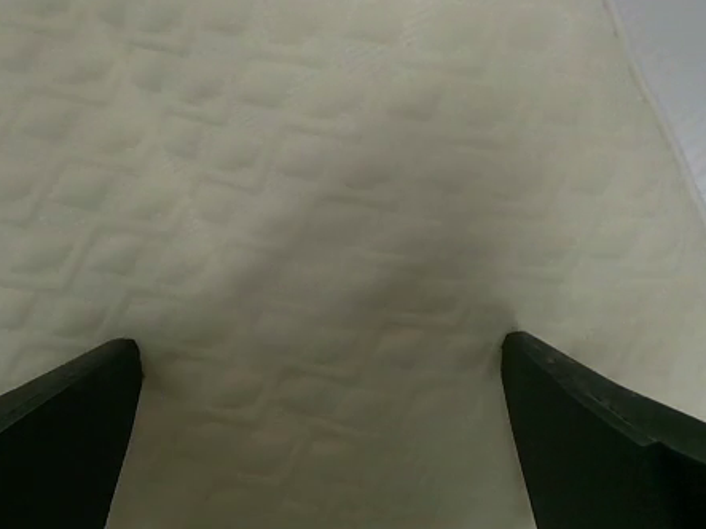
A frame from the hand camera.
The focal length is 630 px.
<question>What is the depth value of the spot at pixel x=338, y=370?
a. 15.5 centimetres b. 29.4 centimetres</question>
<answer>a</answer>
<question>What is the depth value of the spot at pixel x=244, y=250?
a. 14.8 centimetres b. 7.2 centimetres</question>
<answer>a</answer>
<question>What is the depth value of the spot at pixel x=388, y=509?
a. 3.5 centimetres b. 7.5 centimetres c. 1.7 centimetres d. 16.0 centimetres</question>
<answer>d</answer>
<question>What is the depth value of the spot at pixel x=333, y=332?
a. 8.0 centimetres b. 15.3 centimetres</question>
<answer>b</answer>
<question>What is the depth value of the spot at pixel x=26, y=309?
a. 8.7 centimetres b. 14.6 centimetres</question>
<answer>b</answer>
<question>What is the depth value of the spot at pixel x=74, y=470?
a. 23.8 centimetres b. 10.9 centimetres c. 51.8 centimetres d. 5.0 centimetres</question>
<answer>b</answer>
